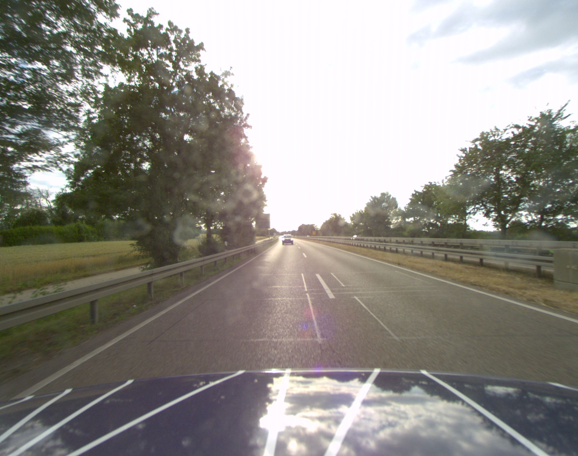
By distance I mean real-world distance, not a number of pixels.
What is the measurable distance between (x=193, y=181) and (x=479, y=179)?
27.2 m

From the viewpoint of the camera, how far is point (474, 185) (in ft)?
78.7

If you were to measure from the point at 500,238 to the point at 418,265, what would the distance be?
19.2m

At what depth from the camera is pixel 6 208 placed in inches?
256

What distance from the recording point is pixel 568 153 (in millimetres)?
23311

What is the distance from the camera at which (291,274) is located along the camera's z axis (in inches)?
430

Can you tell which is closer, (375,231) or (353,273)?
(353,273)

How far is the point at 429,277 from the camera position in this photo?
944 cm

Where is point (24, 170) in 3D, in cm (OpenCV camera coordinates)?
(-728, -158, 728)

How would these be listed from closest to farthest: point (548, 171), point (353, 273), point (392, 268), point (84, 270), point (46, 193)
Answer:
point (353, 273), point (392, 268), point (84, 270), point (548, 171), point (46, 193)

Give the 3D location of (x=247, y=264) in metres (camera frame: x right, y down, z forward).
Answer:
(-2.45, 2.15, 15.39)

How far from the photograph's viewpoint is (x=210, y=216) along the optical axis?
20.3 m

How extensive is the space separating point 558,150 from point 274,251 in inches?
1090

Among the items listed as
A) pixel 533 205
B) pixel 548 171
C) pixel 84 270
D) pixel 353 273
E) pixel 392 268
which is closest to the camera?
pixel 353 273

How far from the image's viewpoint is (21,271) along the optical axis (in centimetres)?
1372

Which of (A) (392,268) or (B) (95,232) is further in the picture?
(B) (95,232)

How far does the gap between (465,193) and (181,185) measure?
23941 mm

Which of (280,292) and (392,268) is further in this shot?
(392,268)

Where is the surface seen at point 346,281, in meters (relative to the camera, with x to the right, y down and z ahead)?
(1.94, 1.85, 8.88)

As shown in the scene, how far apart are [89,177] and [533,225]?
126ft

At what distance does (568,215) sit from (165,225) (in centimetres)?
2802

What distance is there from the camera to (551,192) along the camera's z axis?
2366cm

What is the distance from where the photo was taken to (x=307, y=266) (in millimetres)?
13634
